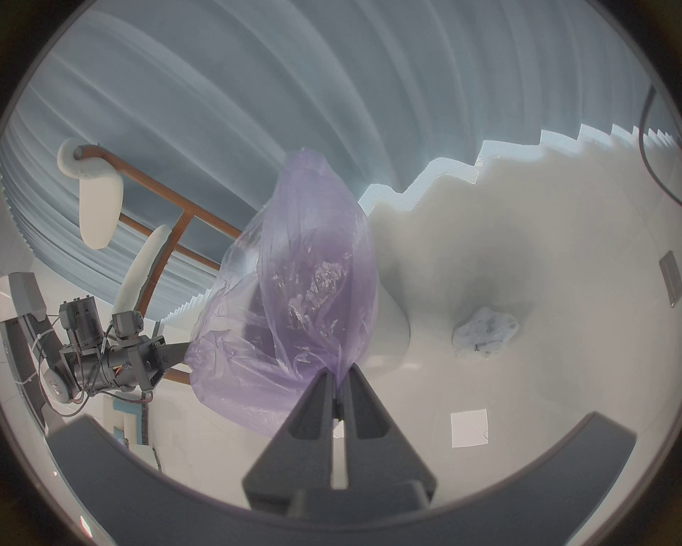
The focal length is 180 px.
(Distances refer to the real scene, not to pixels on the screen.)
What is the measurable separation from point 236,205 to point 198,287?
3.013ft

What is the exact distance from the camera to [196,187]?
0.383m

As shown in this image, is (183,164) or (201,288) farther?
(201,288)

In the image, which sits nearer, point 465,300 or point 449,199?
point 465,300

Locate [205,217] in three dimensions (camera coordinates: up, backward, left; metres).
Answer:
(0.148, -0.412, 0.357)

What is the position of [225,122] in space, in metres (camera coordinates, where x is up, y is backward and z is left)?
(0.381, -0.337, 0.291)

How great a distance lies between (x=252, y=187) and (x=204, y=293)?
42.29 inches

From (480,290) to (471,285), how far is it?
0.019m

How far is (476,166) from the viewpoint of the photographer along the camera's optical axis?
0.393 m

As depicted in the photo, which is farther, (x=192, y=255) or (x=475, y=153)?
(x=192, y=255)

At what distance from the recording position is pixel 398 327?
31.4 centimetres

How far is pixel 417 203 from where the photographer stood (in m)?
0.470

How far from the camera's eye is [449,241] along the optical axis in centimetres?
37.3

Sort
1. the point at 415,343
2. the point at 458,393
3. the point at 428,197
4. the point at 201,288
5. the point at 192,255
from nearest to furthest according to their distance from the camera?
1. the point at 458,393
2. the point at 415,343
3. the point at 428,197
4. the point at 192,255
5. the point at 201,288

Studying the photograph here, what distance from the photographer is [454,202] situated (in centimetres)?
40.3

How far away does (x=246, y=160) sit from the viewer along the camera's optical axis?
1.386 ft

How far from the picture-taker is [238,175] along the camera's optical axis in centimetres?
43.1

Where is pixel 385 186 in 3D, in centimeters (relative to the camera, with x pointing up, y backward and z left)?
(26.3, -51.9, -13.7)

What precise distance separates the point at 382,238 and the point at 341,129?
306 mm

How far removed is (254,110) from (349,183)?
0.319m

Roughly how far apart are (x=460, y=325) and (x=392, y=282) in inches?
6.97

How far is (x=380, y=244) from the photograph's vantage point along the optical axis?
48.6 cm

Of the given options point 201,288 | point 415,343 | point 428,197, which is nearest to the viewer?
point 415,343
